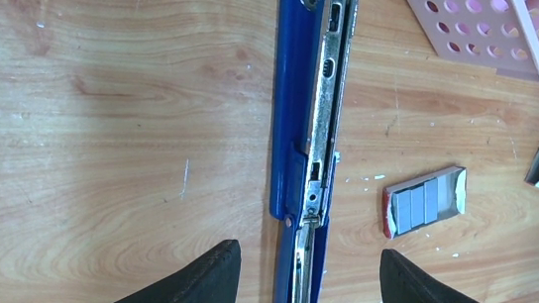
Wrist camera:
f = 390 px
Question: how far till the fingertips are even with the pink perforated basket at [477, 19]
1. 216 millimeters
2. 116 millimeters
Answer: 2

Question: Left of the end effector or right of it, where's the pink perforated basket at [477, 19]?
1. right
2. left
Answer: 1

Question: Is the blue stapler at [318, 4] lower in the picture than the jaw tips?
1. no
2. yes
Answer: 1

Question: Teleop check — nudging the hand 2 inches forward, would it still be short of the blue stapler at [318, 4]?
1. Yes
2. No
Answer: 1

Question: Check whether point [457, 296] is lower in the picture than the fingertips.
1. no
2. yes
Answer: 2

